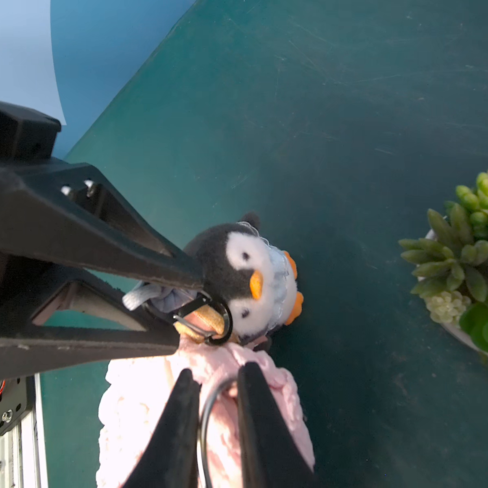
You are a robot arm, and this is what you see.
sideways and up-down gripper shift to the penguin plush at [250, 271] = 23 mm right, then 1 mm up.
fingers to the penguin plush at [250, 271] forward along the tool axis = 65 mm.
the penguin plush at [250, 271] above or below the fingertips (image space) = Above.
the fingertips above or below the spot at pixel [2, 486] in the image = Above.
